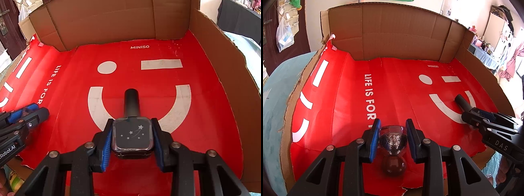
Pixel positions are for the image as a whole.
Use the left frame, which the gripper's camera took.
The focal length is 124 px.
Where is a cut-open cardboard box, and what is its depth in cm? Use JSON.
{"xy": [110, 11], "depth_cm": 18.9}
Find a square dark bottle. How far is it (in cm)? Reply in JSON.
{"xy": [132, 134], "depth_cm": 9.5}
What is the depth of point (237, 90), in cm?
8.3
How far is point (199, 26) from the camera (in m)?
0.153
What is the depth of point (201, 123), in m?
0.116
